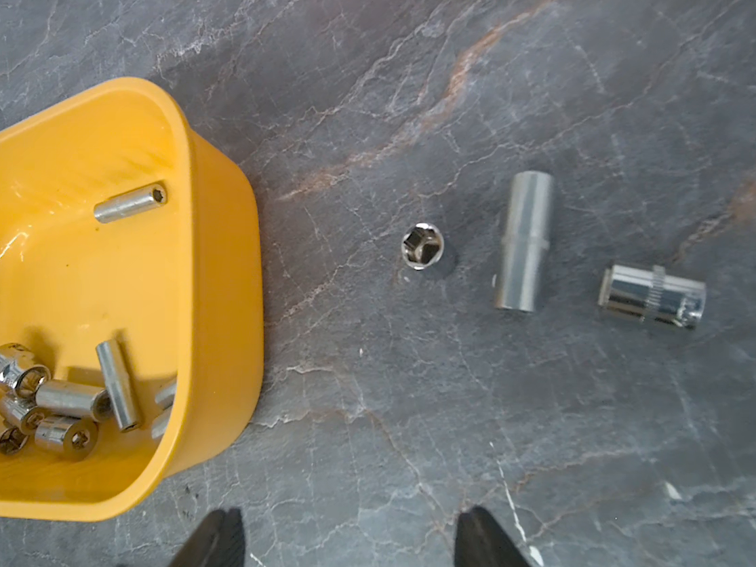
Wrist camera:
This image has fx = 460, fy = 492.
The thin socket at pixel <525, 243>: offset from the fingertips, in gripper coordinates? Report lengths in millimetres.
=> Move 63 millimetres right, 23 millimetres up and 89 millimetres forward.
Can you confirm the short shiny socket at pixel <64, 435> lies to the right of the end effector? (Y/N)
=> N
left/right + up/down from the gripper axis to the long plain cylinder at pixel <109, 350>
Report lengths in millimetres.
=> Shift 130 millimetres left and 58 millimetres down.
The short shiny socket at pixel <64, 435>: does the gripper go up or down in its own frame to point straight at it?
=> Go down.
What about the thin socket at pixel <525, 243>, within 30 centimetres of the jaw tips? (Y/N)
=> Y
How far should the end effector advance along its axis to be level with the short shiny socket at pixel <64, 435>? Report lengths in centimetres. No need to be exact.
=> About 11 centimetres, forward only.
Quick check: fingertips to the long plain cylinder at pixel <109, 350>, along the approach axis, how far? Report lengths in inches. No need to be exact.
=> About 5 inches, forward only.
